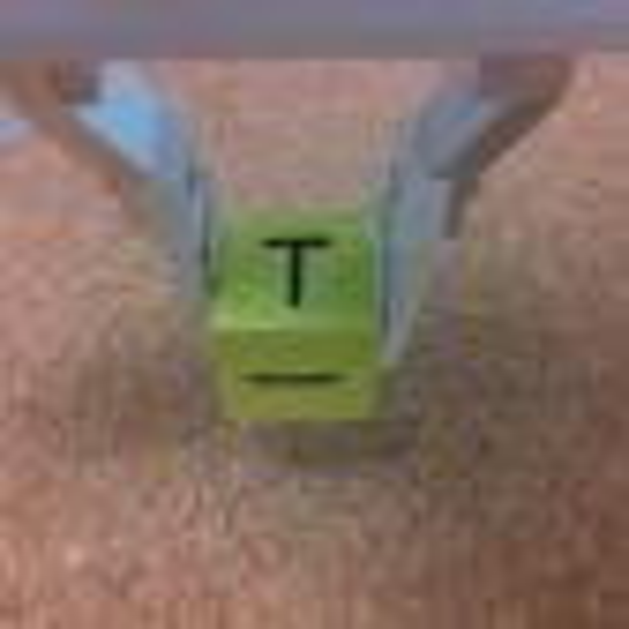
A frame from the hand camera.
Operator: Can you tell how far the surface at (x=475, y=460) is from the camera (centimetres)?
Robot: 21.9 centimetres
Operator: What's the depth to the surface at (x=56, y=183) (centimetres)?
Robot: 31.9 centimetres
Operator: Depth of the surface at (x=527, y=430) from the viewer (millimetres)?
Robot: 225 millimetres
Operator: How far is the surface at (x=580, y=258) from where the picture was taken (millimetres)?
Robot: 272 millimetres
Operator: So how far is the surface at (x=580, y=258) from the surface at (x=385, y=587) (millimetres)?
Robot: 137 millimetres
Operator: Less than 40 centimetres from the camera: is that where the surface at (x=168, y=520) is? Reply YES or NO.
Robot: YES
